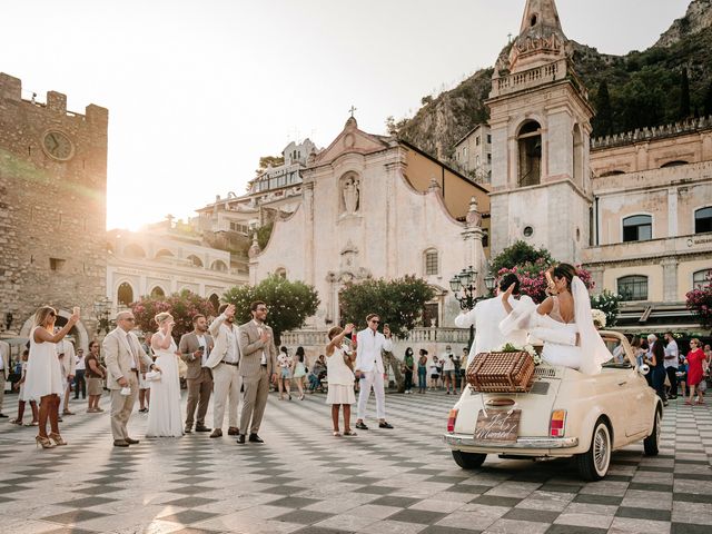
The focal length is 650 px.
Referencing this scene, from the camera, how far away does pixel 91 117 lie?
38.2 m

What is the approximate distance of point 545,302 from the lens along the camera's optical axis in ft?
23.1

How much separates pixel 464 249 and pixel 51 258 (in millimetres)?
22946

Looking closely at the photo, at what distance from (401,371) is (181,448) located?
758 inches

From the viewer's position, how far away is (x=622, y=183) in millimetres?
41781

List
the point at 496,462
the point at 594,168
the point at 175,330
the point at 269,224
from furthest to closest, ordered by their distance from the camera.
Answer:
the point at 269,224, the point at 594,168, the point at 175,330, the point at 496,462

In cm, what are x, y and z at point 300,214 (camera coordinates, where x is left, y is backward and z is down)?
(381, -4472, -366)

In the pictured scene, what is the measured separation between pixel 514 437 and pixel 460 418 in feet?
2.34

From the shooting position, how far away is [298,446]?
982 centimetres

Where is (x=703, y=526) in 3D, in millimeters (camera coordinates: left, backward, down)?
(-2511, -4668, 1876)

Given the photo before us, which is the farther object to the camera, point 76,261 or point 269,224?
point 269,224

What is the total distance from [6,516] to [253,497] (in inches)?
77.8

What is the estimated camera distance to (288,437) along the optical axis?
11.2 meters

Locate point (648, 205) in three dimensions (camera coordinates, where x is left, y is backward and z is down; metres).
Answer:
(-18.39, -40.69, -3.89)

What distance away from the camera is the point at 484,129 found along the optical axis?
77062 mm

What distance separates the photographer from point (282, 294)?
120ft

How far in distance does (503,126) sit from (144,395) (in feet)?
93.2

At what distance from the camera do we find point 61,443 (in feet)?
32.2

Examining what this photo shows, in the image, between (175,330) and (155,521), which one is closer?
(155,521)

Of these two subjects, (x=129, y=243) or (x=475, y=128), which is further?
(x=475, y=128)

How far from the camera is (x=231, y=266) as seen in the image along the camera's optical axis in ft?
225

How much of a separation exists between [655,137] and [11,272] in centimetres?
4354

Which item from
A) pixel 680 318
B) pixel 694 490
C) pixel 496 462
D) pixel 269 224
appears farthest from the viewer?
pixel 269 224
